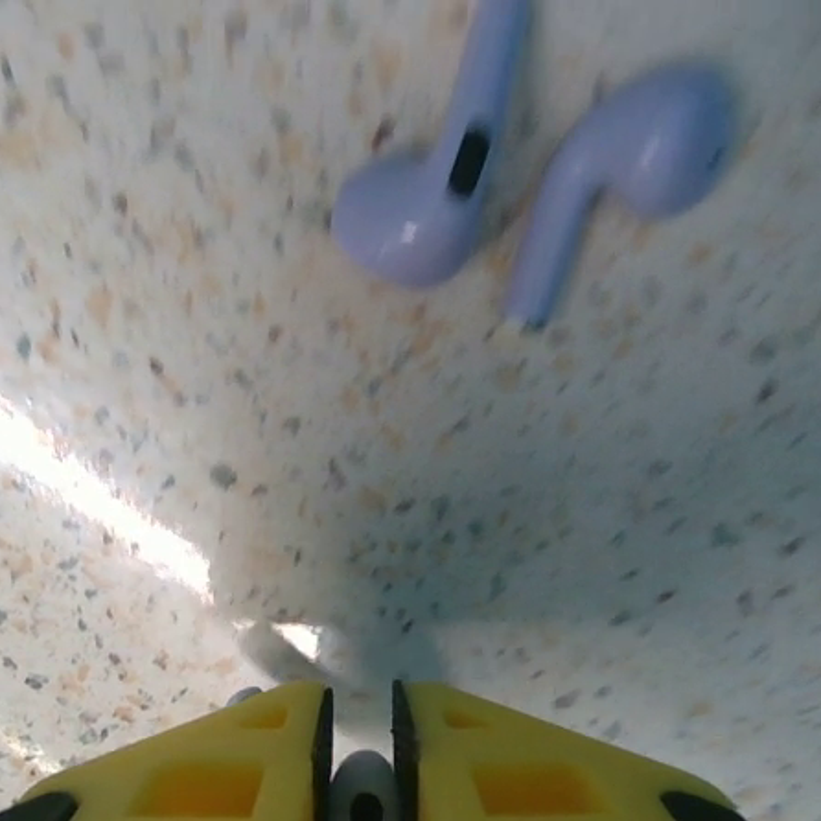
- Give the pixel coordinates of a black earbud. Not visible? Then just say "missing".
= missing
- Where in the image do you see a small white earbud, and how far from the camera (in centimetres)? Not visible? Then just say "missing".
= (363, 816), 9 cm
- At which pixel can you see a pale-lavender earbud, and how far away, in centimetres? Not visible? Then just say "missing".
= (433, 185), 7 cm
